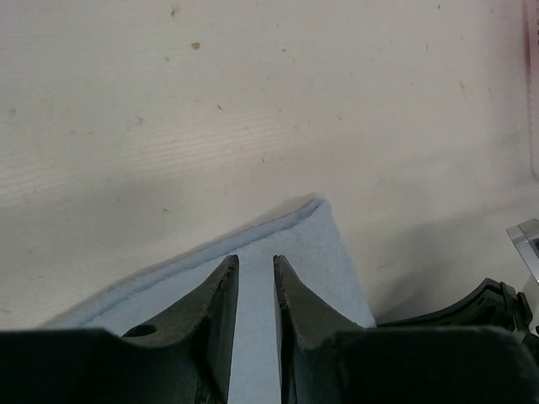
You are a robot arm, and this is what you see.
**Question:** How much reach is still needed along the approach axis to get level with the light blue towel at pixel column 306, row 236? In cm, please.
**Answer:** 9.0

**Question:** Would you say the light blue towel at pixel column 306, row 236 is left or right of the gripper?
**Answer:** right

